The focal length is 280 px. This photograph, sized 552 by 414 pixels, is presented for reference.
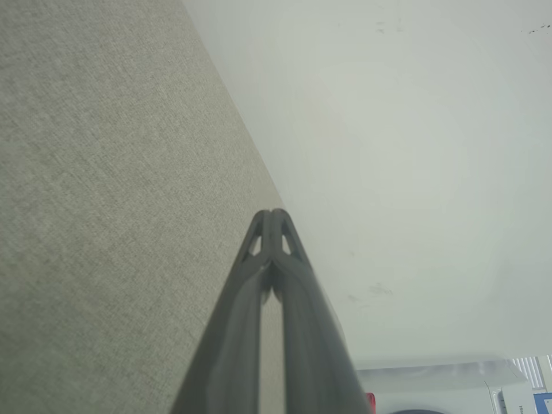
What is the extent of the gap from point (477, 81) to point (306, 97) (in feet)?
1.081

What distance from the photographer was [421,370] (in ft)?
3.516

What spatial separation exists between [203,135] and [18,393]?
232 millimetres

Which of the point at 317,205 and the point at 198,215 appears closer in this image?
the point at 198,215

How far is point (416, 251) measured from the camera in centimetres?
78.9

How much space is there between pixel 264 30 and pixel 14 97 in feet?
1.585

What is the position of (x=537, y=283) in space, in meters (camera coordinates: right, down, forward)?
(0.750, 0.220, 0.770)

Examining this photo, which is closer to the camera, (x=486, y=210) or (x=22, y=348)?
(x=22, y=348)

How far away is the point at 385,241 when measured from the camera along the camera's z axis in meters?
0.785

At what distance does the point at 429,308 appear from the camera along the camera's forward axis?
92.0 cm

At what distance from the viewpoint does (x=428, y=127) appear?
58.1cm

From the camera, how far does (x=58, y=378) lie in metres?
0.134

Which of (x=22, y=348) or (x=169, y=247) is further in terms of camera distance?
(x=169, y=247)

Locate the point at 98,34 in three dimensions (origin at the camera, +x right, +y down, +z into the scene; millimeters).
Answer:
(-125, -121, 191)

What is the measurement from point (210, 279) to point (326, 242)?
1.996 ft

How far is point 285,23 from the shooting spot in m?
0.505

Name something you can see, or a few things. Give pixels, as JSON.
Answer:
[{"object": "white appliance", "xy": [444, 384]}]

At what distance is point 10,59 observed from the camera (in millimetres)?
137
